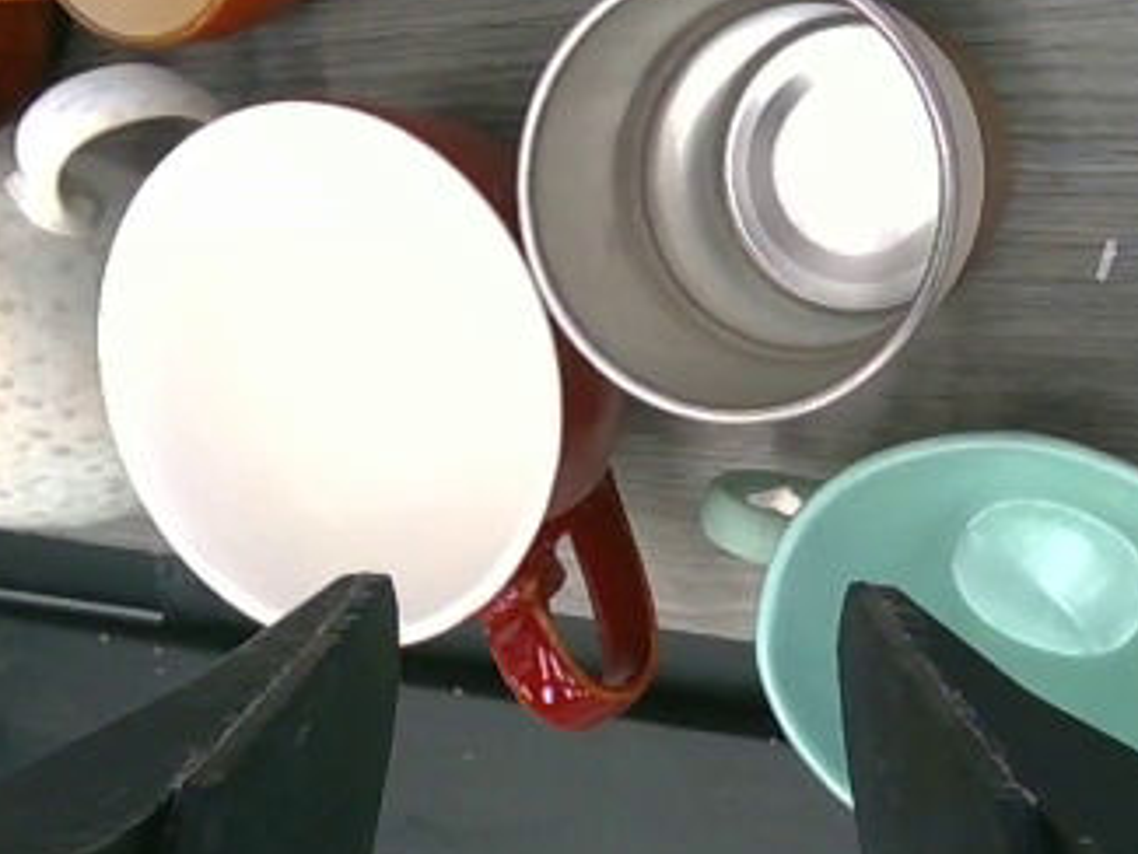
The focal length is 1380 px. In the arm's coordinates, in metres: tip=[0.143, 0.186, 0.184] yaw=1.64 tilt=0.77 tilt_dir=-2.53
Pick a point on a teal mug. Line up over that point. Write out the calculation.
Teal mug: at (1055, 554)
Spot straight below the gripper: (973, 369)
Gap right in the picture ≈ 0.020 m
Gap up in the picture ≈ -0.039 m
Picture right, in the arm's axes = (cos(yaw), sin(yaw)) = (cos(1.64), sin(1.64)) = (-0.069, 0.998)
Picture up, in the arm's axes = (-sin(yaw), cos(yaw)) = (-0.998, -0.069)
Move = gap right * picture right + gap up * picture up = 0.020 * (-0.069, 0.998) + (-0.039) * (-0.998, -0.069) = (0.038, 0.023) m
Goal = tip + move = (0.143, 0.186) + (0.038, 0.023) = (0.181, 0.209) m
Distance to move = sqrt(0.038^2 + 0.023^2) = 0.044 m
Lined up before moving (within 0.02 m)? 0.044 >= 0.02, so no
